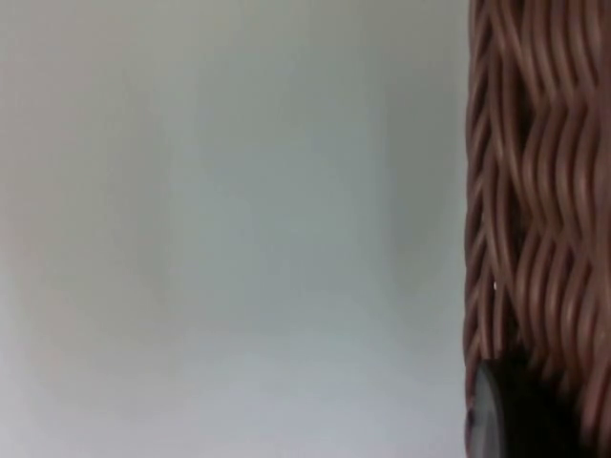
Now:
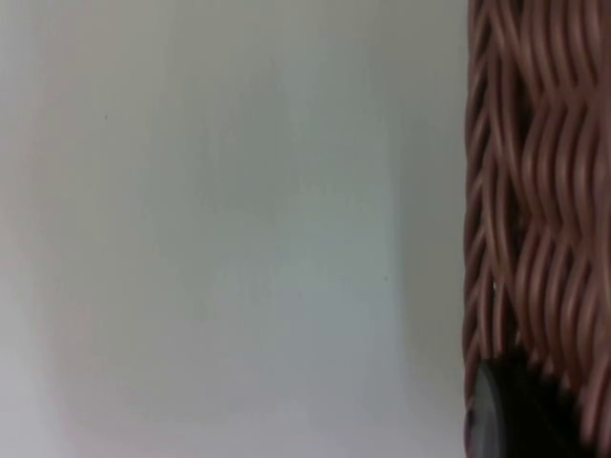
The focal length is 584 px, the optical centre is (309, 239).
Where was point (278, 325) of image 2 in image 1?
out of view
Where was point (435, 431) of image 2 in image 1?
out of view
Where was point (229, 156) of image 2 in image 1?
out of view
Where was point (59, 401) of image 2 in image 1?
out of view
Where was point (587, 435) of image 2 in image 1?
on the gripper
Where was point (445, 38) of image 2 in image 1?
[418, 380]
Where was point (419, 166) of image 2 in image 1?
out of view
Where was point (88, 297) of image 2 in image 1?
out of view
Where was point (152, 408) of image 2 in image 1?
out of view
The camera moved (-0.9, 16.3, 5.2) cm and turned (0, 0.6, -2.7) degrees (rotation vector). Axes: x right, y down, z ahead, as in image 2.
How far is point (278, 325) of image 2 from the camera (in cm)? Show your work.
Same point in image 1: out of view, so can't triangulate
Depth by eye: about 24.3 cm
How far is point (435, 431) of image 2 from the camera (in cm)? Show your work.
Same point in image 1: out of view, so can't triangulate
Depth by eye: about 28.8 cm
